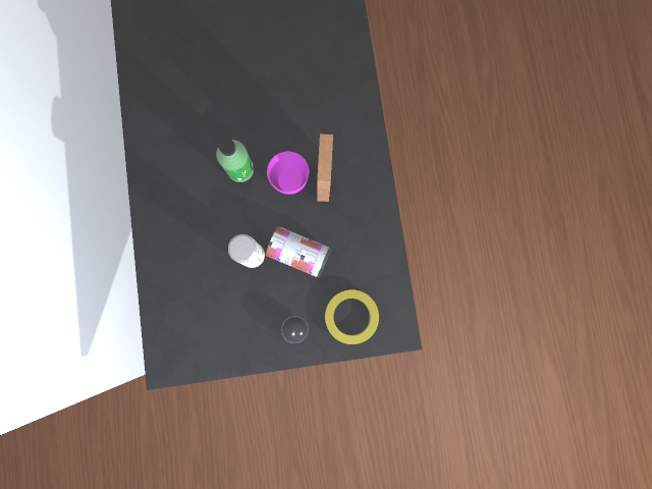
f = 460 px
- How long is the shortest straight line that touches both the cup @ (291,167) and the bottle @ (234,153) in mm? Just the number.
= 40
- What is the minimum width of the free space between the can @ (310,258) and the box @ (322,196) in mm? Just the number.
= 87
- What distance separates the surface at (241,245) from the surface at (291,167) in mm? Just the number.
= 240
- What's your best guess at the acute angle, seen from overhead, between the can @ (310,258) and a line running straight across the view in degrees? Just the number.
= 23
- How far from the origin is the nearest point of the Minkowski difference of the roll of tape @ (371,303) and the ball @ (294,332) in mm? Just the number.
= 36
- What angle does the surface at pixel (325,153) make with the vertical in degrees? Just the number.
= 90
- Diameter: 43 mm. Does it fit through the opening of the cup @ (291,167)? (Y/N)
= Y
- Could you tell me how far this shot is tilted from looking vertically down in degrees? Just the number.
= 7
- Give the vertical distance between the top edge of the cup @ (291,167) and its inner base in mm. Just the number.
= 67
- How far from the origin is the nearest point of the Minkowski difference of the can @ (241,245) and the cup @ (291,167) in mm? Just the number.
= 112
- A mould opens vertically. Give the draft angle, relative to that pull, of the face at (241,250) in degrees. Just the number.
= 90
